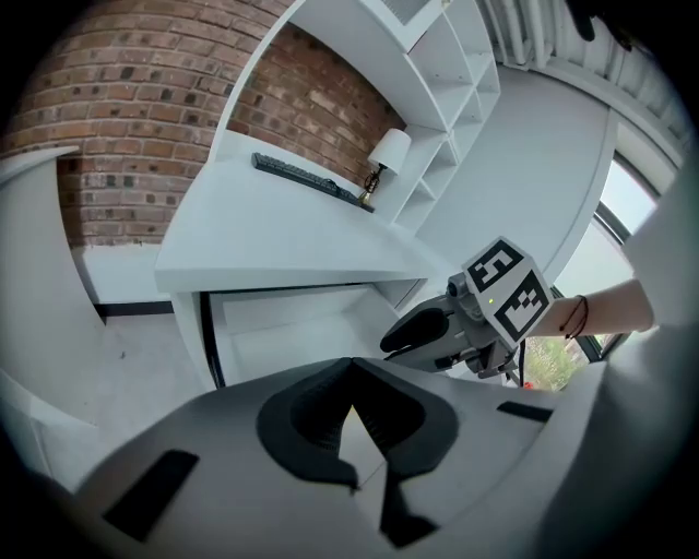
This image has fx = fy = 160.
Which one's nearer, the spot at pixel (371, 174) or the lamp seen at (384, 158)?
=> lamp seen at (384, 158)
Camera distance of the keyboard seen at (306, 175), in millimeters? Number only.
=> 491
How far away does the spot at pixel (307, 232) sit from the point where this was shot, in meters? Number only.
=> 0.17
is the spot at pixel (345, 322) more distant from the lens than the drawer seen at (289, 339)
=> Yes
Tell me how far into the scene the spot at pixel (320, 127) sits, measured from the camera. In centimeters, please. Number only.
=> 52
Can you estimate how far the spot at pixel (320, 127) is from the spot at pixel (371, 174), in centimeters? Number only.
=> 30
